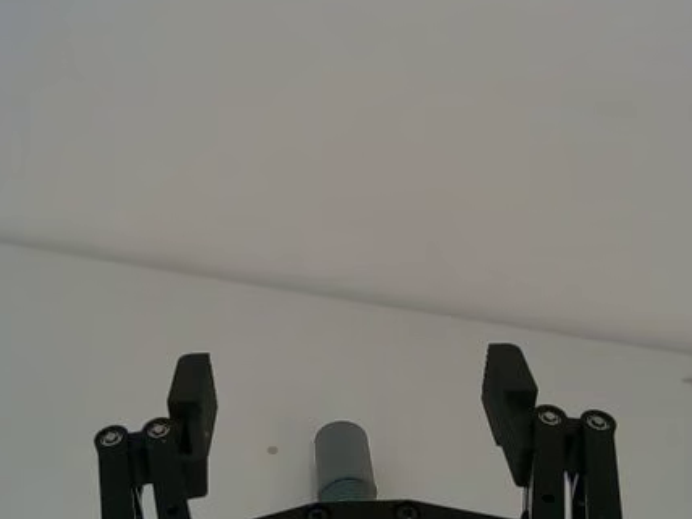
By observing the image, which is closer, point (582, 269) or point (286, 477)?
point (286, 477)

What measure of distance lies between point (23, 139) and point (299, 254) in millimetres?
221

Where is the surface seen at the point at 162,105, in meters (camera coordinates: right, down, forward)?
(-0.124, -0.103, 0.428)

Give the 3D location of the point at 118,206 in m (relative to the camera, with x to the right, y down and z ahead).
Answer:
(-0.171, -0.040, 0.474)

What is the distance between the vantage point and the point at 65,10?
406 mm

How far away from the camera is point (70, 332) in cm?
40.1

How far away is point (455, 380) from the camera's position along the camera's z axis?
0.39 meters

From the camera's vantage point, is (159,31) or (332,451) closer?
(332,451)

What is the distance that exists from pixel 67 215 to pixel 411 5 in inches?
11.90

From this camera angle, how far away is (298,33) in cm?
38.5

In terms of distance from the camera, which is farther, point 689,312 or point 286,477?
point 689,312

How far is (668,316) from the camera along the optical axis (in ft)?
1.39

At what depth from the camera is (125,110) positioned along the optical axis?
43.5 centimetres

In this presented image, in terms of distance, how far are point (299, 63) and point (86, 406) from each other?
9.38 inches

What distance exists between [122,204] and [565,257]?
1.044 ft

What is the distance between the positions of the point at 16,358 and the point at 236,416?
0.14 m

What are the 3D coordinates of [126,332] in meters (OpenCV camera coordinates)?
(-0.142, 0.047, 0.405)

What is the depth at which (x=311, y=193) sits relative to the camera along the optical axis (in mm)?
437

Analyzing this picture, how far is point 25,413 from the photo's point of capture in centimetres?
33.9

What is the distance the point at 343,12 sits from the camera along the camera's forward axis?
1.225 feet

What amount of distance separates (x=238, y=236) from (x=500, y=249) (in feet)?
0.61
